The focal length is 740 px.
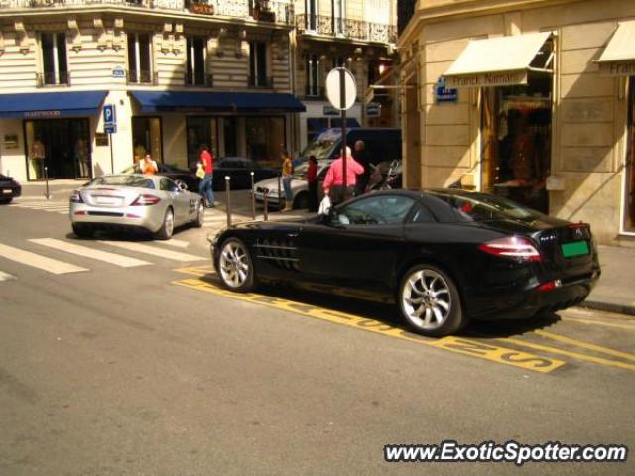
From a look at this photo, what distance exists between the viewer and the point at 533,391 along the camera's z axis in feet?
18.2

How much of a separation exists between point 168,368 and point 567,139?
908 cm

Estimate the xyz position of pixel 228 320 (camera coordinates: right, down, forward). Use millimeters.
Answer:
(-940, 877, 7816)

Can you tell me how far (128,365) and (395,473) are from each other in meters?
2.86

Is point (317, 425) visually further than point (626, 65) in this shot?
No

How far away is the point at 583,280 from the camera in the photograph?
282 inches

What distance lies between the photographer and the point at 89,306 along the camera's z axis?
844 cm

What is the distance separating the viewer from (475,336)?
23.8ft

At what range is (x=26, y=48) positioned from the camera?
104 feet

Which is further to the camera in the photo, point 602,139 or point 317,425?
point 602,139

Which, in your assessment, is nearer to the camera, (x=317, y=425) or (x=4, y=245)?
(x=317, y=425)

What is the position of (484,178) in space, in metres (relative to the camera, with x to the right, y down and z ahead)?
(3.21, -1.15, 14.19)

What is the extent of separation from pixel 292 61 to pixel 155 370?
111ft

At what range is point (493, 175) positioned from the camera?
1422 cm

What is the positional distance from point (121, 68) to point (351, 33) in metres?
14.4

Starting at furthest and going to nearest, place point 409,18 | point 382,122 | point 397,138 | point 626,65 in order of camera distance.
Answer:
point 382,122
point 397,138
point 409,18
point 626,65

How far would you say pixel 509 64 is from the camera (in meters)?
12.2

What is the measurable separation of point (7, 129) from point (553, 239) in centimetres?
2971

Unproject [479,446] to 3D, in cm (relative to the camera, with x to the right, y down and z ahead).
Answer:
(99, 128, 452)

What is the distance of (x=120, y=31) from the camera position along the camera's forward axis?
104 feet

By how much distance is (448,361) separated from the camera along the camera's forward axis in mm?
6348

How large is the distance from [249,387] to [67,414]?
4.32 ft

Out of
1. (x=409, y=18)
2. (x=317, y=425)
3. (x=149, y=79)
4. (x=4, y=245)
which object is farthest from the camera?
(x=149, y=79)
